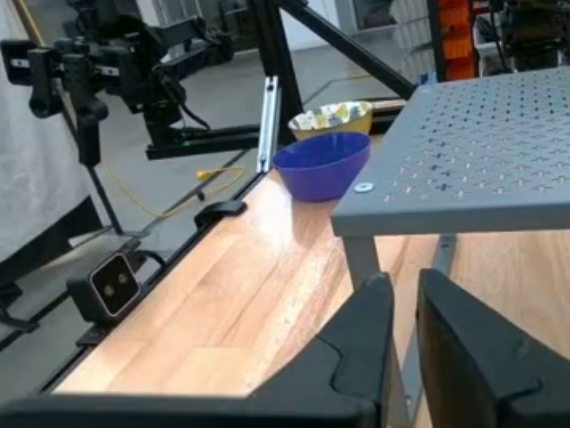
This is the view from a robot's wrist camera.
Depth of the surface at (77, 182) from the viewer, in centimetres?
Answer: The camera is 263.9 cm from the surface at (77, 182).
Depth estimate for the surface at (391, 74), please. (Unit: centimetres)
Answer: The camera is 77.4 cm from the surface at (391, 74).
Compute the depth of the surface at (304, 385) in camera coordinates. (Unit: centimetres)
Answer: I'd estimate 6.1 cm.
